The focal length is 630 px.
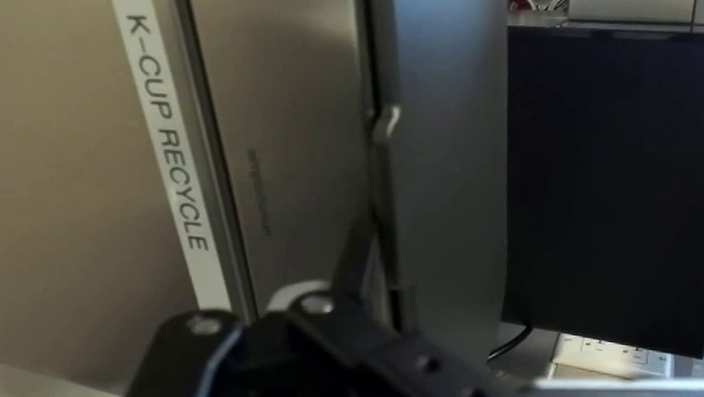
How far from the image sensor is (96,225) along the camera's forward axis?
0.204 m

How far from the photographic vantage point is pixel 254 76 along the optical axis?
152mm

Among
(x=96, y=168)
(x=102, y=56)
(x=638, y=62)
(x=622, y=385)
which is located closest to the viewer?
(x=622, y=385)

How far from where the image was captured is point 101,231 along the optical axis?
0.204 meters

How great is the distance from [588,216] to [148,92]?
0.356m

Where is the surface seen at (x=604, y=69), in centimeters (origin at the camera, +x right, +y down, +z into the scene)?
(16.8, -8.6, 39.8)

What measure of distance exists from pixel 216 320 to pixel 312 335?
17mm

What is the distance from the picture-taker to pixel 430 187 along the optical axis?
17.3 centimetres

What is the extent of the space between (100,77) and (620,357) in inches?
20.98

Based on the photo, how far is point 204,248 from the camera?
7.41 inches

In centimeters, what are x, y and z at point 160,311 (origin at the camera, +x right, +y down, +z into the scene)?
(-6.1, 3.6, 21.2)

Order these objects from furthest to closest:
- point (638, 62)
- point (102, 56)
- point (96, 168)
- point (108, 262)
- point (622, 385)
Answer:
1. point (638, 62)
2. point (108, 262)
3. point (96, 168)
4. point (102, 56)
5. point (622, 385)

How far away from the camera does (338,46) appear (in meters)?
0.139

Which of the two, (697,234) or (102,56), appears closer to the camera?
(102,56)

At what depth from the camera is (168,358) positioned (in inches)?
4.08

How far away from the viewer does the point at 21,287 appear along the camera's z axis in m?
0.241

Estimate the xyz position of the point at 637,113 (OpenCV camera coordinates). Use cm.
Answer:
(19.0, -5.7, 39.7)

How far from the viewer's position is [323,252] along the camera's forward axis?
17.0 centimetres

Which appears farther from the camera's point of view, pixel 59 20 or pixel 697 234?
pixel 697 234

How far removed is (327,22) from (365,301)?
60 mm

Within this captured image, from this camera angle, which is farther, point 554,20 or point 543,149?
point 554,20

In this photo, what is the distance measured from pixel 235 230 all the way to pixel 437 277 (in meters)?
0.061

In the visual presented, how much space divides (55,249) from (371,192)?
12.0 cm
